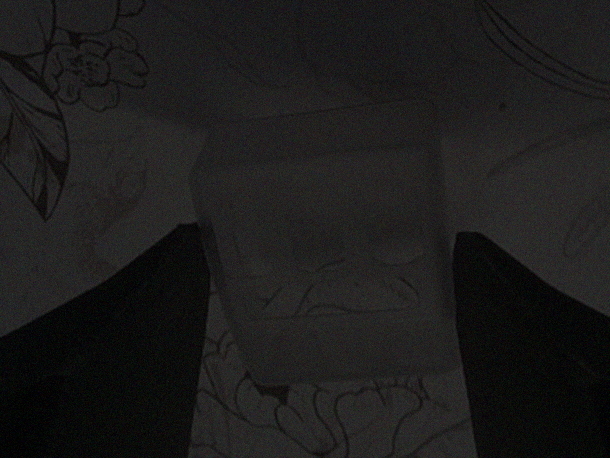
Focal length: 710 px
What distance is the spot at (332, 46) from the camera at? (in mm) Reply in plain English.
The distance between the camera and the spot at (332, 46) comes out to 160mm.
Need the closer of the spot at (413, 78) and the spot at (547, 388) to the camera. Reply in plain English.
Of the spot at (413, 78) and the spot at (547, 388), the camera is closer to the spot at (547, 388).
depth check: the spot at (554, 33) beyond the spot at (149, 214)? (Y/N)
N
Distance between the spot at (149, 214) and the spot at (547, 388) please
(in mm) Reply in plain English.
The vector from the spot at (149, 214) to the spot at (547, 388) has a length of 126mm.
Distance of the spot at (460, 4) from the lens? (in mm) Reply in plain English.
The distance from the camera to the spot at (460, 4) is 153mm.
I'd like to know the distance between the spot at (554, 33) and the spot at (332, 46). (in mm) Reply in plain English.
The distance separating the spot at (554, 33) and the spot at (332, 46) is roughly 51mm.
